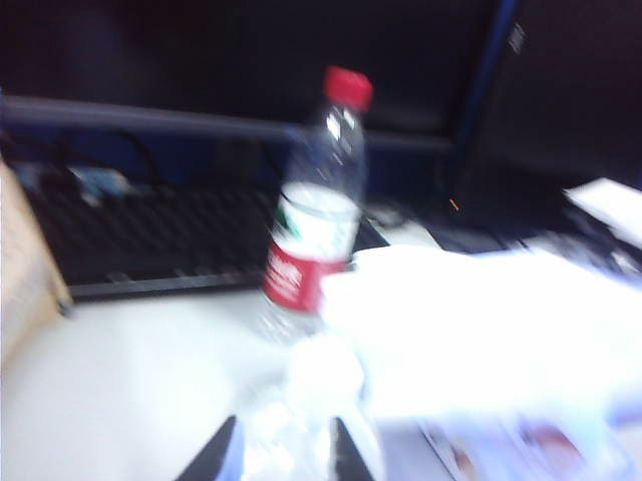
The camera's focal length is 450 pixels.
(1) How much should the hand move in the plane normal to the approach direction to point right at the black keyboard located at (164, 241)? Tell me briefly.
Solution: Shift 14.7cm left and 12.4cm down.
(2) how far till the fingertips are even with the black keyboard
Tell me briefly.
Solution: Still 30.3cm.
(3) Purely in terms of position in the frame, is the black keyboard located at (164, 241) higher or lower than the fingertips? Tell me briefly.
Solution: The black keyboard located at (164, 241) is higher in the frame.
